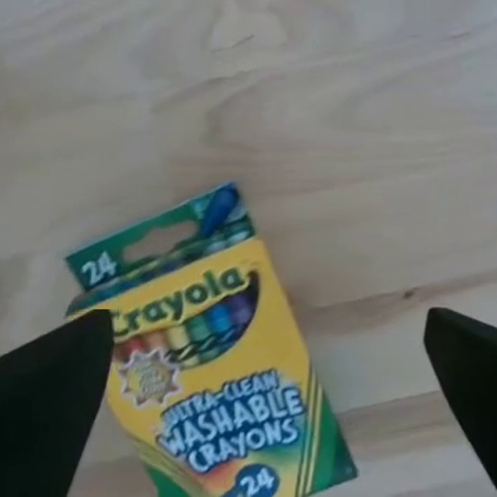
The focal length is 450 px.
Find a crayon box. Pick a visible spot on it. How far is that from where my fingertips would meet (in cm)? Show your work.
Where the fingertips would meet: pixel (272, 331), depth ≈ 11.0 cm
Crayon box: pixel (220, 405), depth ≈ 16.1 cm
Ahead = object depth - fingertip depth = 16.1 - 11.0 = 5.1 cm
Right of the fingertips ≈ -1.4 cm
Down from the fingertips ≈ 3.6 cm
Straight-line distance = sqrt(ahead^2 + right^2 + down^2) = sqrt(5.1^2 + (-1.4)^2 + 3.6^2) = 6.4 cm
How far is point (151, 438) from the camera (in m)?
0.166
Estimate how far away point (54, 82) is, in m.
0.164
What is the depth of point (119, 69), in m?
0.163
